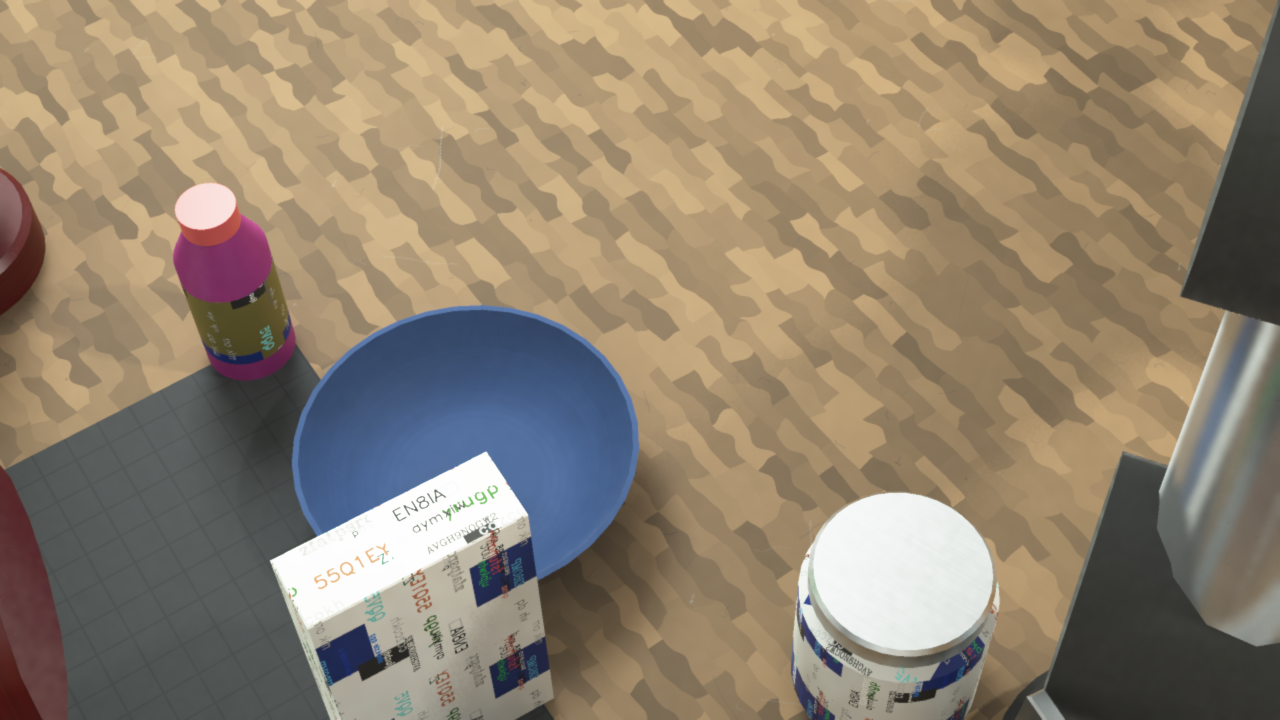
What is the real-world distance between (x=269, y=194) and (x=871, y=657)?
0.480 metres

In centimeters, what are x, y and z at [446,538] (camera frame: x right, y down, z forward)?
(-7.7, 7.1, 73.5)

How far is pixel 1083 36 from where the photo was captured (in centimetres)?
113.1

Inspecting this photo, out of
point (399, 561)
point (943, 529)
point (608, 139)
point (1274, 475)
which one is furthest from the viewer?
point (608, 139)

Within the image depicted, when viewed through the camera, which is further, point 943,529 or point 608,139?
point 608,139

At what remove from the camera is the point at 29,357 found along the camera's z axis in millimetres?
1008

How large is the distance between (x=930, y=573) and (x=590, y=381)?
0.232 m

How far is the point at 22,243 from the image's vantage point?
39.90 inches

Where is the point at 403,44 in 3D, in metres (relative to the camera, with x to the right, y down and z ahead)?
(-0.147, -0.196, 1.141)

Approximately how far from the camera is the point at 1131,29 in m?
1.134

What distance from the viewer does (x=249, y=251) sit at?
0.930 meters

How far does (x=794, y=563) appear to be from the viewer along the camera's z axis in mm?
923

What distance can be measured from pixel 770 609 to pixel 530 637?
0.143 m

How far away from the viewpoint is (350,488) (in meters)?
0.938

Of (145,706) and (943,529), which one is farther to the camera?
(145,706)

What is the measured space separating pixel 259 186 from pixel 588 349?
251 mm

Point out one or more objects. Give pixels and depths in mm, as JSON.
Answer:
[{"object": "box", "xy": [424, 605], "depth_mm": 749}, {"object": "jar", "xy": [893, 612], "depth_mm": 790}]

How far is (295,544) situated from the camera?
3.067 ft
